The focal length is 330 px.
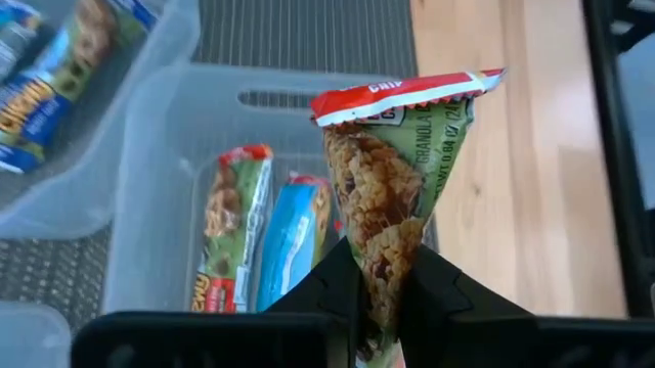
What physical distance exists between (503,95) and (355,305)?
0.28 metres

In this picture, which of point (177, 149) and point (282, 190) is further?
point (177, 149)

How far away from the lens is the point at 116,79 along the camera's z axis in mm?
226

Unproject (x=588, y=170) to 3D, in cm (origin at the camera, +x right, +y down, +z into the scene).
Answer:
(22.1, -1.5, 28.0)

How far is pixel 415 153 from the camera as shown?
0.07m

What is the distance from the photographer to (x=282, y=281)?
178 mm

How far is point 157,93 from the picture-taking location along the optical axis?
0.756 feet

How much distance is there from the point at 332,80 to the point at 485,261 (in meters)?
0.18

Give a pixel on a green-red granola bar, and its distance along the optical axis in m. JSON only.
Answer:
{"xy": [393, 175], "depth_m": 0.067}

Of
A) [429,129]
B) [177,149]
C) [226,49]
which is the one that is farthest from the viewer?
[226,49]

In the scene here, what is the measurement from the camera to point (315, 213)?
195 millimetres

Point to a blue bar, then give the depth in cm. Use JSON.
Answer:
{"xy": [292, 240], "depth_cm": 18.6}

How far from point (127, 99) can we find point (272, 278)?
0.528 feet

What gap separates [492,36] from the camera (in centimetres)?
30.4

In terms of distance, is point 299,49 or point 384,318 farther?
point 299,49

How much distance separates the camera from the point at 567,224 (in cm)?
26.1

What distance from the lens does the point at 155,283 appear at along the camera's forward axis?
0.644 feet

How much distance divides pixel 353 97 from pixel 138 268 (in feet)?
0.62

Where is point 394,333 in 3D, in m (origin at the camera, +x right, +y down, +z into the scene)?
(0.015, 0.034, 0.077)
